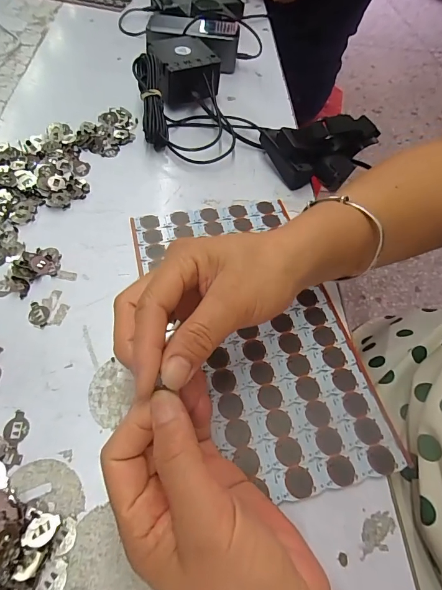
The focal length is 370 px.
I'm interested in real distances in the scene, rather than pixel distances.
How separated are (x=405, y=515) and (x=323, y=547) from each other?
0.080 meters

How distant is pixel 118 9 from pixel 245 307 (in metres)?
0.669

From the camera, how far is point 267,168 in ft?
1.345

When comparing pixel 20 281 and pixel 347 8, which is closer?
pixel 20 281

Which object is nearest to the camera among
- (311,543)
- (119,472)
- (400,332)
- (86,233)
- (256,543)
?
(256,543)

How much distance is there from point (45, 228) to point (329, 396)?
0.930 feet

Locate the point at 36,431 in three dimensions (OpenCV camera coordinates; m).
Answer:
(-0.124, 0.090, 0.248)

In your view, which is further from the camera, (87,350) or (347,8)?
(347,8)

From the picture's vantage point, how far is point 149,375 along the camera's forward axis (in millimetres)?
189

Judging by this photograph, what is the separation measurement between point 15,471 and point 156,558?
0.120 meters

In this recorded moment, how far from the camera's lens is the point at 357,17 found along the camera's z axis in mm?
736

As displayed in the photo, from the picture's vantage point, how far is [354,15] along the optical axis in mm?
718

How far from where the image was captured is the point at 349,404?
286 mm

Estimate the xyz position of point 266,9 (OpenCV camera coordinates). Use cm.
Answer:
(8.2, -51.9, 62.3)

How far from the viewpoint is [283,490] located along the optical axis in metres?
0.251

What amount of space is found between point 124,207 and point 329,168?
218 millimetres

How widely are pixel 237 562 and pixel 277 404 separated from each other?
0.132 meters

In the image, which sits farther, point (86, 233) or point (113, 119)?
point (113, 119)

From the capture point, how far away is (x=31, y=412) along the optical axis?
0.832ft

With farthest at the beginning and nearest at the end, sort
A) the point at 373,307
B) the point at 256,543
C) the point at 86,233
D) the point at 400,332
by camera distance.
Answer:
the point at 373,307 → the point at 400,332 → the point at 86,233 → the point at 256,543

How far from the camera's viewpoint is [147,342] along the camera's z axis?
0.193m

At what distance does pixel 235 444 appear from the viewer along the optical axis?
0.856ft

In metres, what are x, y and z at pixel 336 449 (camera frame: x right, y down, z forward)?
(0.077, 0.103, 0.269)
